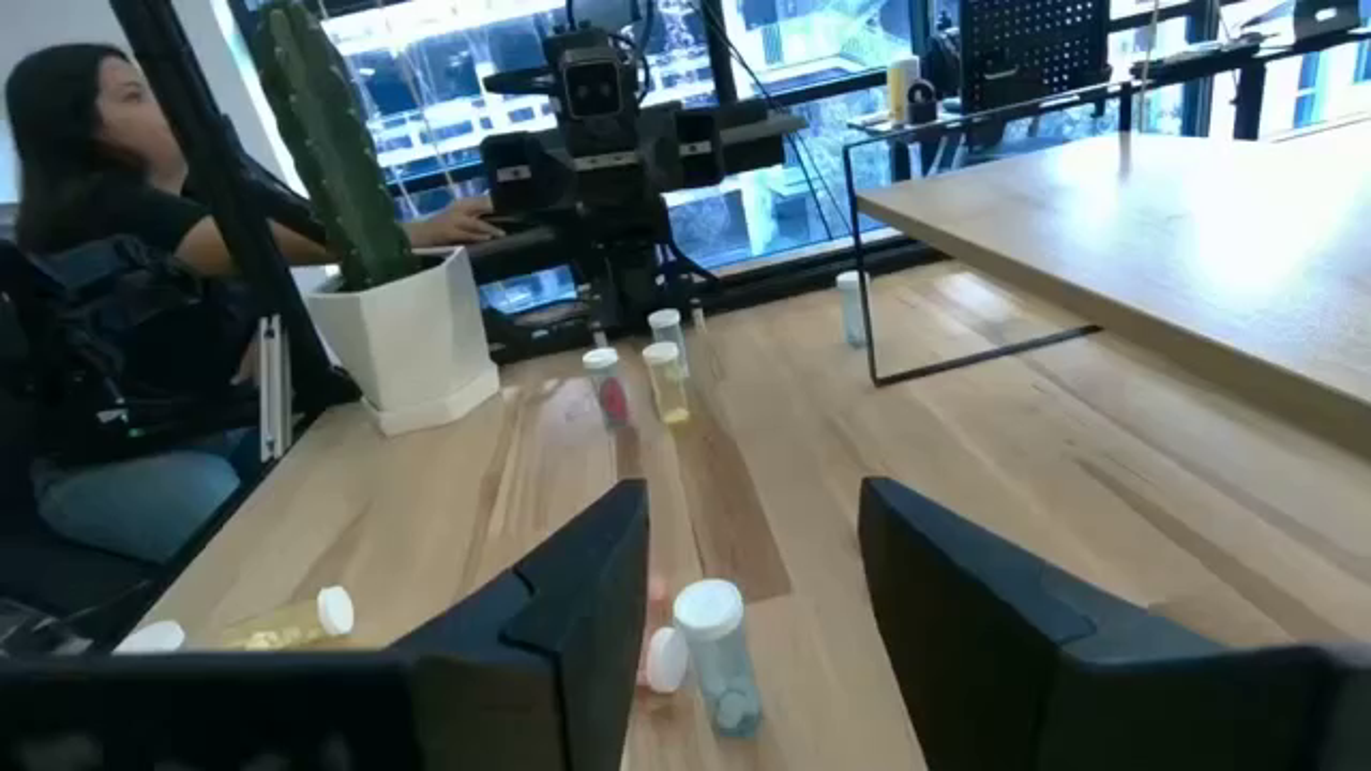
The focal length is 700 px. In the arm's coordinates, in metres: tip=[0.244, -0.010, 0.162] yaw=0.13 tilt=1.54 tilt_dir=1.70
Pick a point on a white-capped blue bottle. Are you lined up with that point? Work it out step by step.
White-capped blue bottle: at (707, 609)
Spot straight below the gripper: below the picture
Gap right in the picture ≈ -0.029 m
Gap up in the picture ≈ 0.116 m
Picture right, in the arm's axes = (cos(yaw), sin(yaw)) = (cos(0.13), sin(0.13)) = (0.992, 0.130)
Picture up, in the arm's axes = (-sin(yaw), cos(yaw)) = (-0.130, 0.992)
Move = gap right · picture right + gap up · picture up = -0.029 · (0.992, 0.130) + 0.116 · (-0.130, 0.992) = (-0.044, 0.111) m
Target = tip + move = (0.244, -0.010) + (-0.044, 0.111) = (0.200, 0.101) m
Distance to move = √((-0.044)² + 0.111²) = 0.119 m
Lined up (within 0.02 m)? 0.119 ≥ 0.02, so no
